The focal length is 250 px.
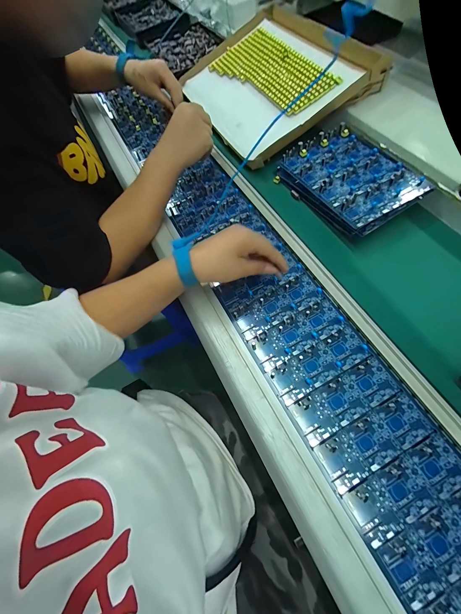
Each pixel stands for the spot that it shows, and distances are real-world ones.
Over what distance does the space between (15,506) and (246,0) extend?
1446 millimetres

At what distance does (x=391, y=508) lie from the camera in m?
0.260

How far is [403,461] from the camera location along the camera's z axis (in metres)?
0.275

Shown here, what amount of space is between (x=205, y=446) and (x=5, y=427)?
268 mm

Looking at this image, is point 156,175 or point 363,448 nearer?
point 363,448

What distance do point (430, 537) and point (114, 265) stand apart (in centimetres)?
50.7

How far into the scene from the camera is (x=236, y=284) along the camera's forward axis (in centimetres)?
39.0

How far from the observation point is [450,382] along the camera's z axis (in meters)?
0.313

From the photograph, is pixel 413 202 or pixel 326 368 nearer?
pixel 326 368

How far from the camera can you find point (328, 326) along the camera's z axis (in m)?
0.346

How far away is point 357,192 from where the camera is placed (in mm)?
375

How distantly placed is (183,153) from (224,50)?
377 mm

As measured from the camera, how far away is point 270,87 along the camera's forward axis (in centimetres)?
50.2

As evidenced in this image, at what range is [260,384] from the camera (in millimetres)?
316

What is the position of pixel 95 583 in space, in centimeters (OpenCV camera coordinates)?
(-8.7, 17.9, 16.5)

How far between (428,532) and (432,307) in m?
0.261

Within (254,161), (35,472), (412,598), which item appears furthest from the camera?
(254,161)

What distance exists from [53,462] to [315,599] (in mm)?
390

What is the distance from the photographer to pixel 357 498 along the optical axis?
0.266 meters

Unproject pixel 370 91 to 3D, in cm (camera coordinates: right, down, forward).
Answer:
(37.7, -58.2, 68.7)

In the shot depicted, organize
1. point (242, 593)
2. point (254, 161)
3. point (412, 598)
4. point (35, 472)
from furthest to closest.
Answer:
point (254, 161), point (242, 593), point (412, 598), point (35, 472)

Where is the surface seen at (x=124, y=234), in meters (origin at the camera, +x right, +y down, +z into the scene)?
(-0.170, -0.116, 0.409)
